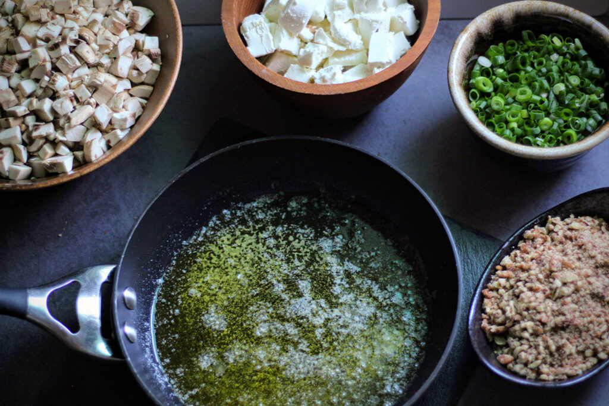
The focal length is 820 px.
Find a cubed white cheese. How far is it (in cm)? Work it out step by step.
Pixel: (257, 35)
Edge pixels: (251, 15), (264, 54)
Size in the image = √((264 - 251)² + (54 - 15)²) = 41 px
True size ≈ 2.8 cm
Distance from the camera = focal length · true size / size in the image = 820 · 2.8 / 41 = 56.0 cm
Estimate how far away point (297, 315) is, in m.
0.558
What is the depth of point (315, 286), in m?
0.564
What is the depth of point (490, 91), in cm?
57.0
